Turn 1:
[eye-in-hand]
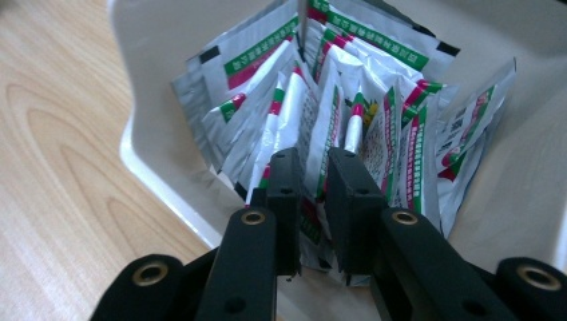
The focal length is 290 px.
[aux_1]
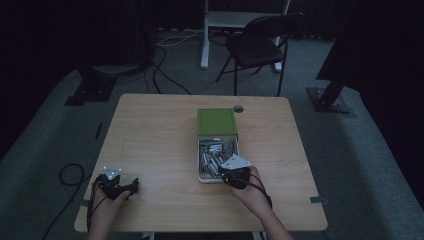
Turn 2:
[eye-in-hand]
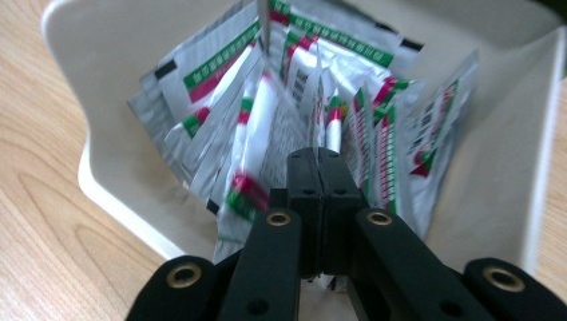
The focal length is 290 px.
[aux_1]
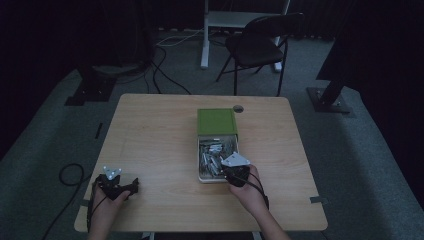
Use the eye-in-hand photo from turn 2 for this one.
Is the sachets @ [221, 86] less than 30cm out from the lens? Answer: yes
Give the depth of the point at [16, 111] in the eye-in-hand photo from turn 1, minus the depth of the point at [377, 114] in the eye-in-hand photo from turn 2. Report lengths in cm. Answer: 5.0
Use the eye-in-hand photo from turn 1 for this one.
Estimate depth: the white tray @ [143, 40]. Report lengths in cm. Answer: 10.2
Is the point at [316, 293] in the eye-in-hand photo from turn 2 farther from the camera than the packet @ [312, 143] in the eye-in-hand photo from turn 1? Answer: yes
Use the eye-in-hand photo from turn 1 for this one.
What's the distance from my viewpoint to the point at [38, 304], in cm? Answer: 13.6
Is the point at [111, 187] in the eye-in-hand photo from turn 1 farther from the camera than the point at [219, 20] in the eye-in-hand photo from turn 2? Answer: yes
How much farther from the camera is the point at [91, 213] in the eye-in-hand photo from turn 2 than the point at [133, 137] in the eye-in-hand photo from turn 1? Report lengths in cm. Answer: 3.9
